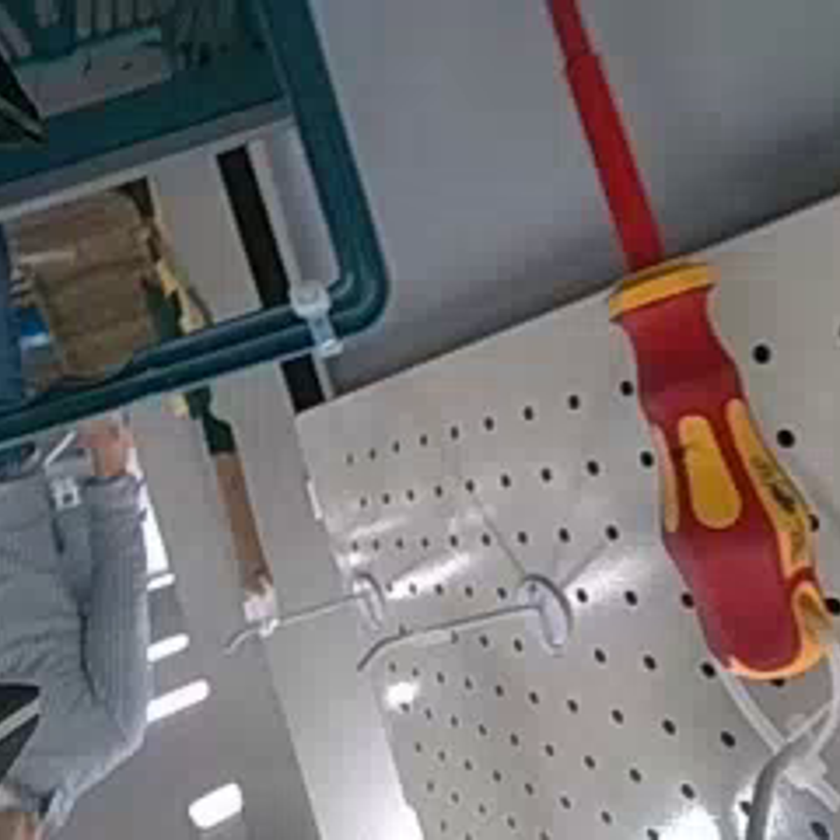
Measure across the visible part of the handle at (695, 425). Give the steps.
Physical size ≈ 9.5 cm
Edges: (637, 278), (793, 672)
Apparent size = √((793 - 637)² + (672 - 278)²) = 424 px
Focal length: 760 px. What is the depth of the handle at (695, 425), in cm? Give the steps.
Distance = focal length · physical size / apparent size = 760 · 9.5 / 424 = 17.0 cm
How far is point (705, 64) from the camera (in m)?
0.269
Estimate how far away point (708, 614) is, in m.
0.177
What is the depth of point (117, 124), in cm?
32.1
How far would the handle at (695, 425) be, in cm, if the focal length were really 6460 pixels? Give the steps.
Distance = focal length · physical size / apparent size = 6460 · 9.5 / 424 = 144.7 cm
